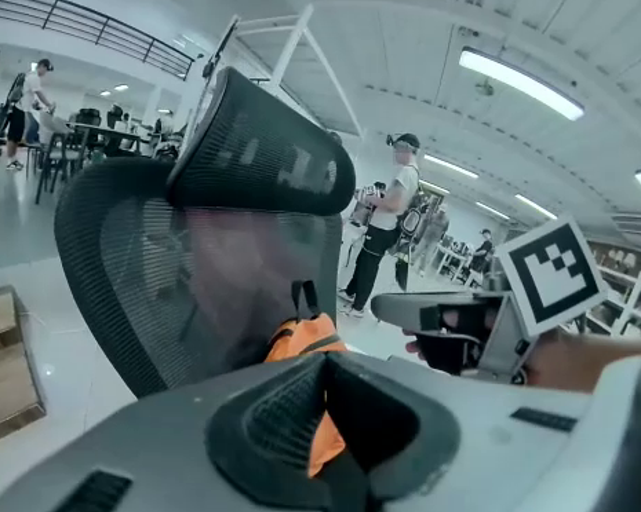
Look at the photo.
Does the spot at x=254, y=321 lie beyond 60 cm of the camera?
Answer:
No.
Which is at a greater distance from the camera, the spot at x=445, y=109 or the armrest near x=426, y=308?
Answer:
The spot at x=445, y=109 is the farther one.
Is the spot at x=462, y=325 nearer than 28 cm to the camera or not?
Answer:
Yes.
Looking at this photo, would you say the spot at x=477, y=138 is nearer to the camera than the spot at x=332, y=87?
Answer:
No.
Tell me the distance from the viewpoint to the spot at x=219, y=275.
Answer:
About 27.4 cm.
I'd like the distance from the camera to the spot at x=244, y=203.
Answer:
Around 27.2 cm.
